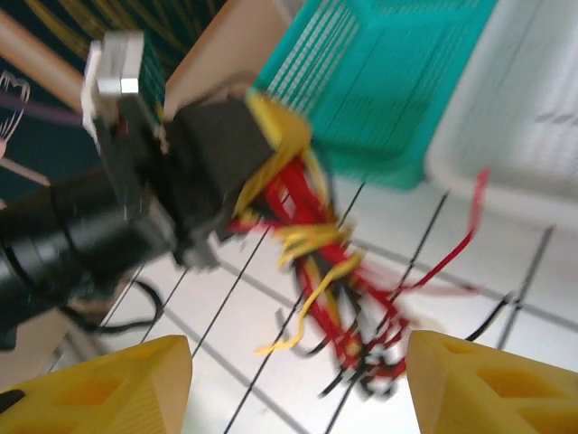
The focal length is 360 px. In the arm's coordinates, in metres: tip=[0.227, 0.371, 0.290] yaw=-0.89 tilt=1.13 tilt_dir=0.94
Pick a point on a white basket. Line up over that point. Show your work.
White basket: at (510, 117)
Spot straight below the gripper: (455, 425)
Offset right in the picture ≈ 0.133 m
Offset up in the picture ≈ 0.280 m
Picture right, in the arm's axes = (cos(yaw), sin(yaw)) = (cos(-0.89), sin(-0.89)) = (0.629, -0.777)
Picture up, in the arm's axes = (-sin(yaw), cos(yaw)) = (0.777, 0.629)
Move = offset right × picture right + offset up × picture up = 0.133 × (0.629, -0.777) + 0.280 × (0.777, 0.629) = (0.301, 0.073) m
Goal = tip + move = (0.227, 0.371) + (0.301, 0.073) = (0.528, 0.444) m
Distance to move = √(0.301² + 0.073²) = 0.310 m
Already lined up (within 0.02 m)? 0.310 ≥ 0.02, so no
